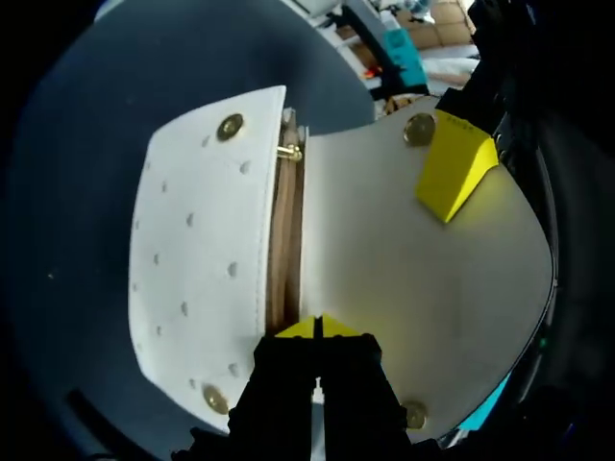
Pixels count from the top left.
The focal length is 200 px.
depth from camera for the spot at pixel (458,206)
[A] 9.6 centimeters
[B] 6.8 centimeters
[B]
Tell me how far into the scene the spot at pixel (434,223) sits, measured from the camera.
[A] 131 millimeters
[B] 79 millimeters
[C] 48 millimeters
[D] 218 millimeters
[B]
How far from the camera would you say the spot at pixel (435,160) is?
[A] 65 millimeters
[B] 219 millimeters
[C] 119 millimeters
[A]
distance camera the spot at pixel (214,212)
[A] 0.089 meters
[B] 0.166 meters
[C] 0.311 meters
[A]
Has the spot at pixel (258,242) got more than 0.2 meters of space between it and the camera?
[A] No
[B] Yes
[A]
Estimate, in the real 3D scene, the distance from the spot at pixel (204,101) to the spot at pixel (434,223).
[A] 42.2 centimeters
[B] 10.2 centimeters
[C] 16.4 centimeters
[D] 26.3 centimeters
[D]
